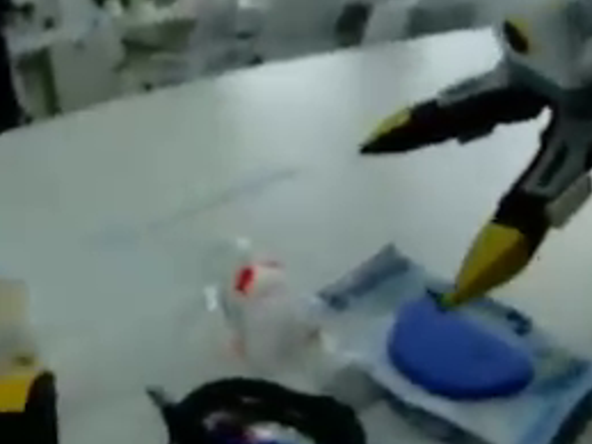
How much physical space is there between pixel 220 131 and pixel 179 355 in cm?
50.4

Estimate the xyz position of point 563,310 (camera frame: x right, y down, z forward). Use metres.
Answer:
(0.213, 0.076, 0.347)

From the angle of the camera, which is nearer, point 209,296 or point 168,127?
point 209,296

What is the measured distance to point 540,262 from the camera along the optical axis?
40.7 cm

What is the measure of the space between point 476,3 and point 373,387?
2.671 metres

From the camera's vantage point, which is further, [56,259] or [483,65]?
[483,65]

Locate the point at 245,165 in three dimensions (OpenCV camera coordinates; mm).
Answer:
(-68, -75, 651)

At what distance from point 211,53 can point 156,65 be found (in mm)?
486

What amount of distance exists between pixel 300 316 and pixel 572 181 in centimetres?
19.3

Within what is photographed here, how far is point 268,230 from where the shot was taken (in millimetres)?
501

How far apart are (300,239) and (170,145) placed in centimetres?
36.4

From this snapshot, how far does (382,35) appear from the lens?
4.953ft

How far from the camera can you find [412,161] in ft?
2.065

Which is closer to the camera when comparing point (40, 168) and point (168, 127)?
point (40, 168)

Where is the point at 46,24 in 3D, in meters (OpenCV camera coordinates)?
(-3.210, -2.381, 5.194)

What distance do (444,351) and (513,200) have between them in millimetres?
136

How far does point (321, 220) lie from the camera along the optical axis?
1.675ft

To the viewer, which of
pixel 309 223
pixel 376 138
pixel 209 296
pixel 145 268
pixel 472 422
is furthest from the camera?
pixel 309 223

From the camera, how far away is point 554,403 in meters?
0.255

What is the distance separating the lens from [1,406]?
0.280ft

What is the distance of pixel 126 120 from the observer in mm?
896

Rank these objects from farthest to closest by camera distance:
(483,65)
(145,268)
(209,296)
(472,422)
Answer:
(483,65), (145,268), (209,296), (472,422)

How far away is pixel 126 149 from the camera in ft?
2.457
